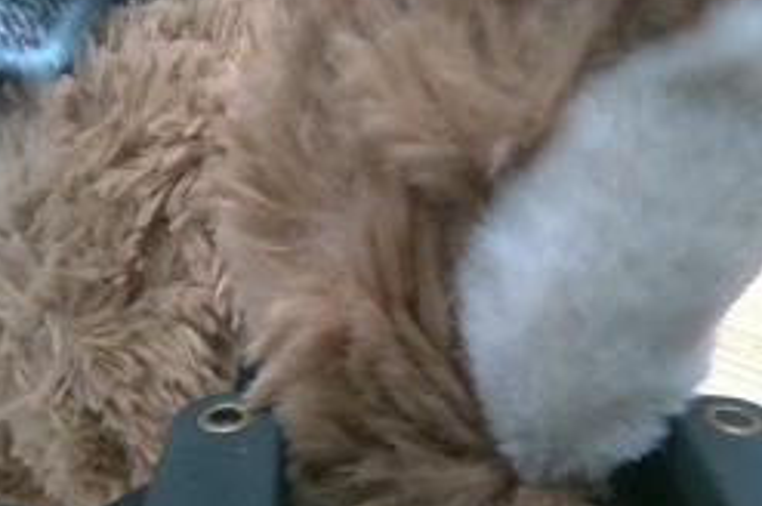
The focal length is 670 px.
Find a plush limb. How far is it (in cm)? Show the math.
Location: (624, 239)
Edge pixels: (547, 142), (757, 273)
Size in the image = √((757 - 547)² + (273 - 142)²) = 248 px
Physical size ≈ 2.3 cm
Depth = focal length · physical size / size in the image = 670 · 2.3 / 248 = 6.2 cm
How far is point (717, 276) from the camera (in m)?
0.061
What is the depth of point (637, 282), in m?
0.061
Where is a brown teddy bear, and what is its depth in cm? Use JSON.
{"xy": [418, 171], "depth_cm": 6.6}
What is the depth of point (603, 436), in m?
0.071
